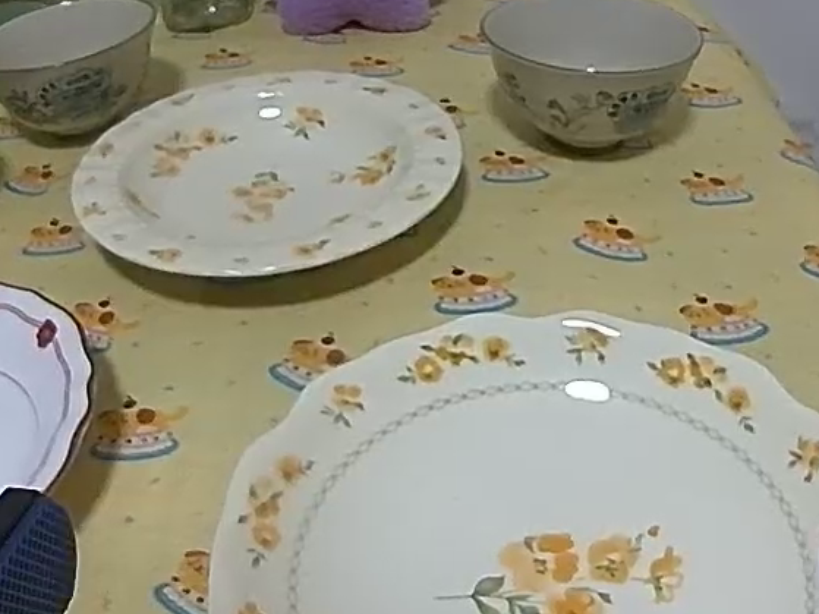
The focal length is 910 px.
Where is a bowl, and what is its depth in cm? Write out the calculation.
Pixel: (597, 87)
Endpoints: (495, 70), (689, 70)
Apparent size = 689 - 495 = 194 px
Real size: about 10.5 cm
Depth = focal length * real size / apparent size = 910 * 10.5 / 194 = 49.3 cm
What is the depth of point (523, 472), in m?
0.319
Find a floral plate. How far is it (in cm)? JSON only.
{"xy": [514, 569], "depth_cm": 28.6}
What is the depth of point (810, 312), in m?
0.398
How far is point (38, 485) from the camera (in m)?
0.282
